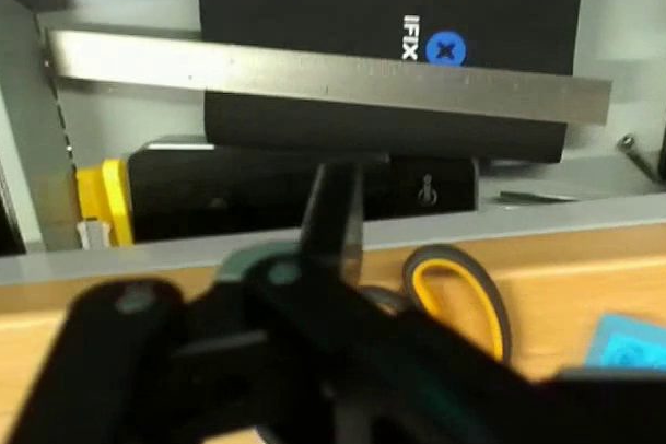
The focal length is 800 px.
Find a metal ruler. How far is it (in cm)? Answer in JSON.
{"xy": [95, 57], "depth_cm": 43.4}
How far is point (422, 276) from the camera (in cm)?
32.2
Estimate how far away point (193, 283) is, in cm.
35.5
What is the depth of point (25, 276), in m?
0.379
